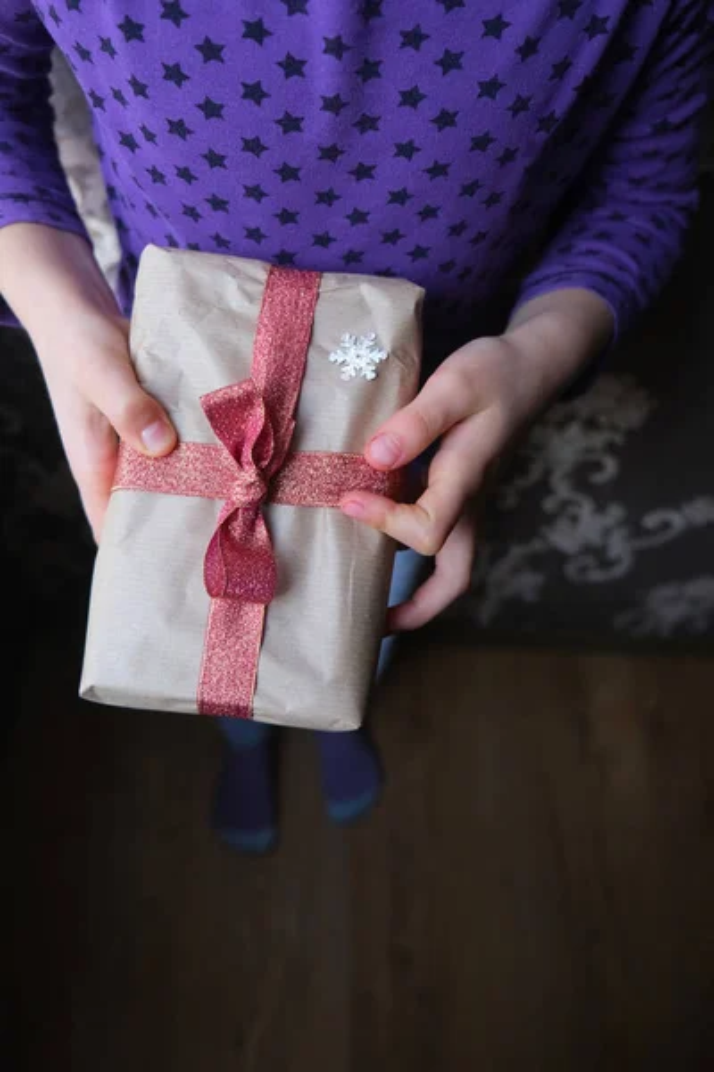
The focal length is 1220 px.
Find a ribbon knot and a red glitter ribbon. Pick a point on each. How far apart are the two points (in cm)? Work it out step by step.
Ribbon knot: pixel (245, 499), depth ≈ 48.2 cm
Red glitter ribbon: pixel (252, 486), depth ≈ 48.2 cm
Offset in the image plane ≈ 0.6 cm
Depth offset = 48.2 − 48.2 = 0.0 cm
Distance = √(offset in the image plane² + depth offset²) = √(0.6² + 0.0²) = 0.6 cm
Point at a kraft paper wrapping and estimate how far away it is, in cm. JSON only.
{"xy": [306, 540], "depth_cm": 49.4}
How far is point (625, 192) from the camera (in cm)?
58.1
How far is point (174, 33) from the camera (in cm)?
47.0
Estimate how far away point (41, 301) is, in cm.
54.2
